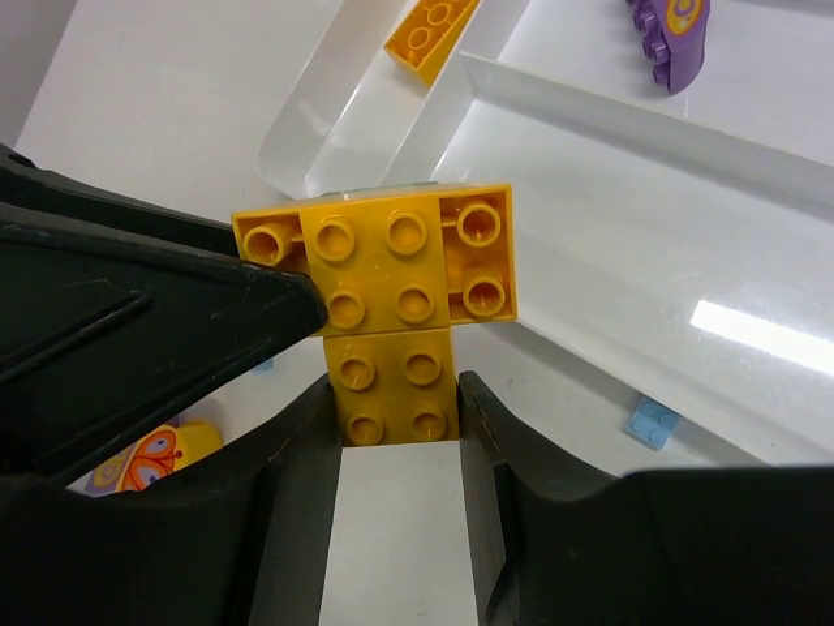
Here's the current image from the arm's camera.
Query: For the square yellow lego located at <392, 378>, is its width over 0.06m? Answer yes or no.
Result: No
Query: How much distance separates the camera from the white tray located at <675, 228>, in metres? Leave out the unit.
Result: 0.225
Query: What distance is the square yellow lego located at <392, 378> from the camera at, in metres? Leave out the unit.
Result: 0.127
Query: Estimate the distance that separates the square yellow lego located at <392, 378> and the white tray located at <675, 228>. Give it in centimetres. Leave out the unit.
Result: 16.4
